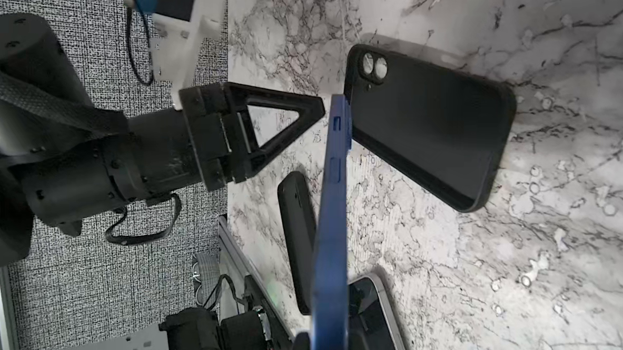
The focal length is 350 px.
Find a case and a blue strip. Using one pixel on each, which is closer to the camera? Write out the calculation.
Case: pixel (432, 126), depth ~ 23.6 cm
Blue strip: pixel (330, 264), depth ~ 8.1 cm
Comparison: 8.1 < 23.6
Answer: blue strip
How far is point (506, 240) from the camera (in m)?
0.196
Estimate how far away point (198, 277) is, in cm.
74.6
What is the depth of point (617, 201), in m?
0.151
